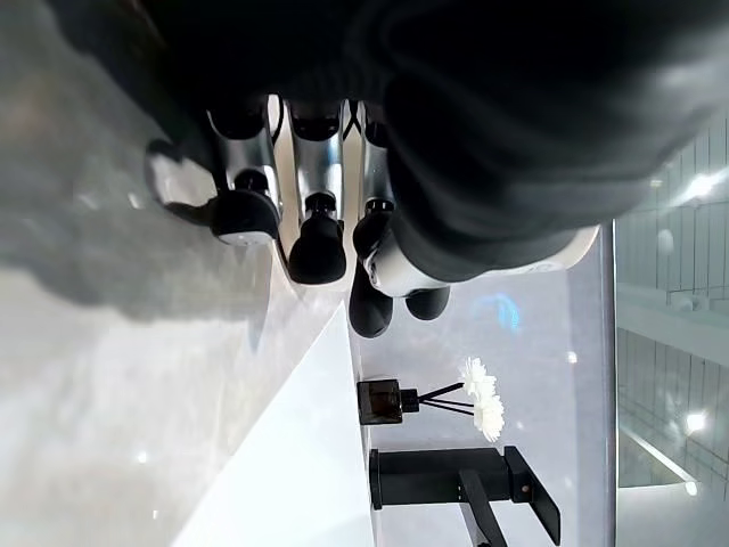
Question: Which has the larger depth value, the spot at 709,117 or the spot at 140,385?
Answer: The spot at 140,385

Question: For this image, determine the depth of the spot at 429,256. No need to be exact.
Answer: 8 cm

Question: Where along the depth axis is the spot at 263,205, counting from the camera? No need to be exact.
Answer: 11 cm

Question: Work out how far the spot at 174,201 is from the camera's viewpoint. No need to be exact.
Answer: 9 cm

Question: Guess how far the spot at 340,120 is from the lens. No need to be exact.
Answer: 12 cm

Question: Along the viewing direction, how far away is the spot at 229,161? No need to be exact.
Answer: 11 cm

